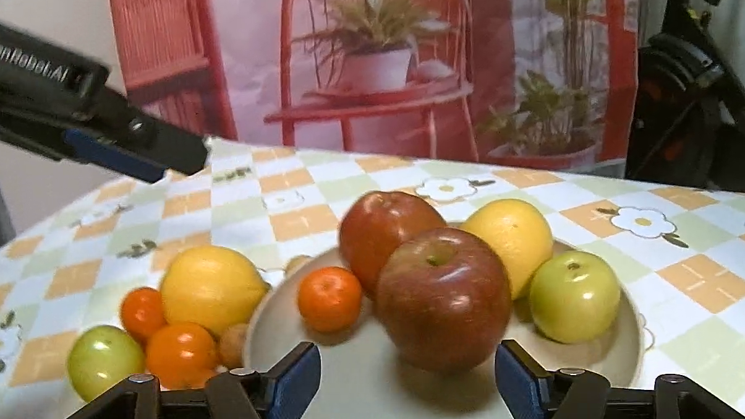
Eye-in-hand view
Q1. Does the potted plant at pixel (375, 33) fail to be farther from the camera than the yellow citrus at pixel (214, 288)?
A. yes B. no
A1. B

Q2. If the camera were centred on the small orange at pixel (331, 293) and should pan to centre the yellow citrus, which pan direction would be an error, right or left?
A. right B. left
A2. A

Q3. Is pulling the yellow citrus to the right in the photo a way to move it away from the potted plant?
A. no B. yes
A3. A

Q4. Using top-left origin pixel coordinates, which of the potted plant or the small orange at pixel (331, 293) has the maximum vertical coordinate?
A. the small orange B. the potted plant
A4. A

